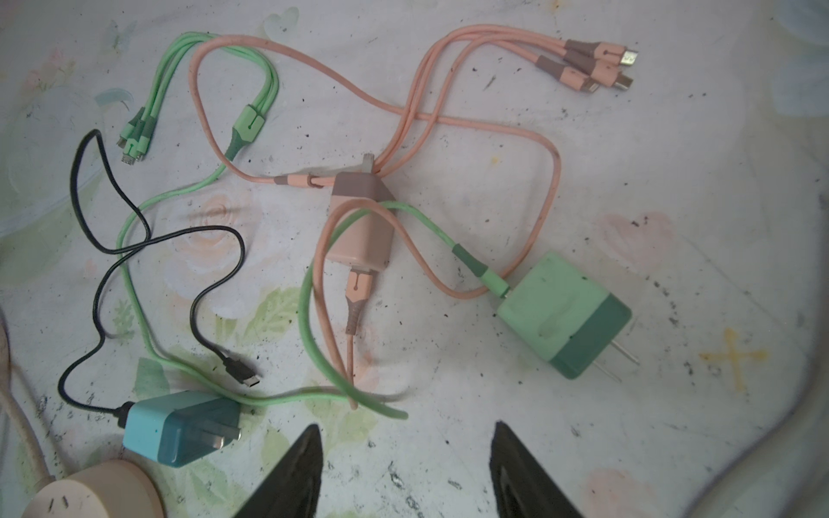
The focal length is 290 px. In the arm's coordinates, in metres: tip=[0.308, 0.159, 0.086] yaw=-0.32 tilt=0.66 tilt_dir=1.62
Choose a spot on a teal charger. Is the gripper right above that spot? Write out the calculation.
Teal charger: pixel (177, 427)
Where the gripper would land: (439, 386)
Error right in the image: about -0.140 m
Error up in the image: about -0.018 m
Image right, in the arm's axes = (cos(yaw), sin(yaw)) = (cos(-0.32), sin(-0.32)) = (0.949, -0.315)
Image up, in the arm's axes = (-sin(yaw), cos(yaw)) = (0.315, 0.949)
Move = error right * image right + error up * image up = -0.140 * (0.949, -0.315) + (-0.018) * (0.315, 0.949) = (-0.139, 0.027) m
New position = tip + move = (0.308, 0.159) + (-0.139, 0.027) = (0.169, 0.186) m
Distance to move = sqrt((-0.139)^2 + 0.027^2) = 0.142 m
Lined up (within 0.02 m)? 0.142 >= 0.02, so no
